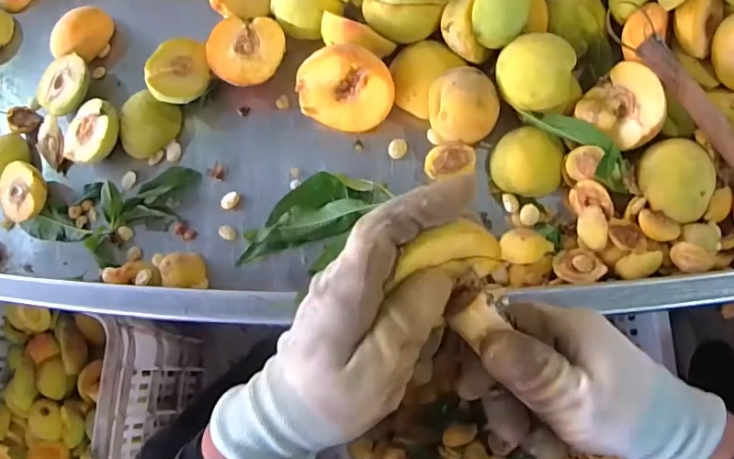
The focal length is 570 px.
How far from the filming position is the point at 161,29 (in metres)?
0.50

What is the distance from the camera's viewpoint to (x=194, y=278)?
1.384 feet

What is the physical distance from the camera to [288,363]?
0.25 m

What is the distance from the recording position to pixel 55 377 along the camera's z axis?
2.351 feet

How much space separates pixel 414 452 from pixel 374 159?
1.177 ft

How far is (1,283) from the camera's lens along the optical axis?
16.27 inches

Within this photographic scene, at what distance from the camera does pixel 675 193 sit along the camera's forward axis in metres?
0.35

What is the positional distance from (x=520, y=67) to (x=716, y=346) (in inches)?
16.70

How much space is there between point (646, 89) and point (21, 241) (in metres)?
0.55

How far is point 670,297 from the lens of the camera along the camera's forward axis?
0.33m

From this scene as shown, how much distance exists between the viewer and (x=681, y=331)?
0.69 m

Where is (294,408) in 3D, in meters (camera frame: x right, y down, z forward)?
(-0.032, 0.080, 0.242)

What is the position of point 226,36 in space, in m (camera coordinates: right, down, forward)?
(-0.118, -0.156, 0.435)

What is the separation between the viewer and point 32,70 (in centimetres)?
51.1

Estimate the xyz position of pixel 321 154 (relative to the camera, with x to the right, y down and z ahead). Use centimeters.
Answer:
(-3.5, -5.9, 44.0)

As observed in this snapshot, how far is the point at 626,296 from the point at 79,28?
51.4 cm

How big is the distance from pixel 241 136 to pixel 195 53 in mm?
81
